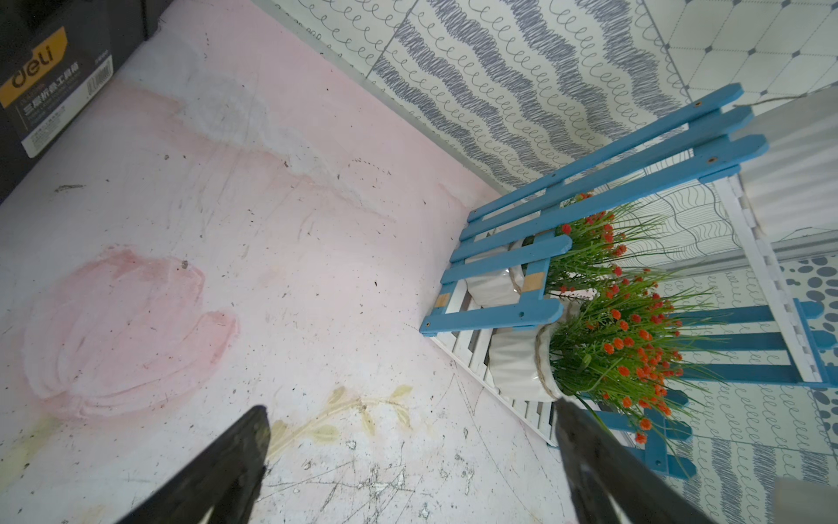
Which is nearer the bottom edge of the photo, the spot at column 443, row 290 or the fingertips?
the fingertips
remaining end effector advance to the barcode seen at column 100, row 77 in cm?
18
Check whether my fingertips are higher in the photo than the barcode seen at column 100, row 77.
no
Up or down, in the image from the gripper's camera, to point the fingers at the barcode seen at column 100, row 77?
up
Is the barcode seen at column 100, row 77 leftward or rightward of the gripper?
left
